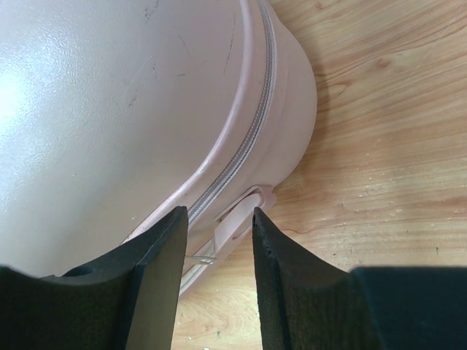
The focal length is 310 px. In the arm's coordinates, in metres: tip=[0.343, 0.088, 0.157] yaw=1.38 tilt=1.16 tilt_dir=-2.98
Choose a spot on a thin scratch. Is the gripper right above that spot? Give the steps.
Thin scratch: at (433, 44)
Where the gripper would land: (329, 219)
Gap right in the image ≈ 0.086 m
Gap up in the image ≈ 0.121 m
Image right, in the arm's axes = (cos(yaw), sin(yaw)) = (cos(1.38), sin(1.38)) = (0.190, 0.982)
Image up, in the arm's axes = (-sin(yaw), cos(yaw)) = (-0.982, 0.190)
Move = gap right × image right + gap up × image up = 0.086 × (0.190, 0.982) + 0.121 × (-0.982, 0.190) = (-0.102, 0.107) m
Target = tip + move = (0.343, 0.088) + (-0.102, 0.107) = (0.241, 0.195) m
Distance to move = √((-0.102)² + 0.107²) = 0.148 m
Lined up (within 0.02 m)? 0.148 ≥ 0.02, so no
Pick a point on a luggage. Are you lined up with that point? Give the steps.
Luggage: at (117, 109)
Where the gripper would land: (329, 219)
Gap right in the image ≈ -0.032 m
Gap up in the image ≈ 0.049 m
Image right, in the arm's axes = (cos(yaw), sin(yaw)) = (cos(1.38), sin(1.38)) = (0.190, 0.982)
Image up, in the arm's axes = (-sin(yaw), cos(yaw)) = (-0.982, 0.190)
Move = gap right × image right + gap up × image up = -0.032 × (0.190, 0.982) + 0.049 × (-0.982, 0.190) = (-0.054, -0.022) m
Target = tip + move = (0.343, 0.088) + (-0.054, -0.022) = (0.289, 0.066) m
Distance to move = √((-0.054)² + (-0.022)²) = 0.058 m
Lined up (within 0.02 m)? 0.058 ≥ 0.02, so no
